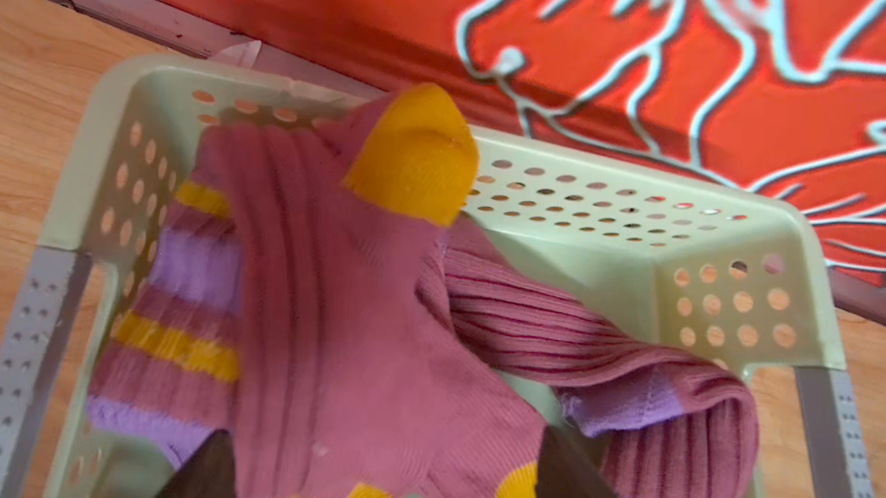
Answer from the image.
Question: 0.07 m forward along the gripper axis — would that still leave it short of the perforated pale green basket at [696, 261]?
[A] Yes [B] No
Answer: A

Question: Is it a move to the right to line the TCP up with the perforated pale green basket at [696, 261]?
[A] No [B] Yes
Answer: B

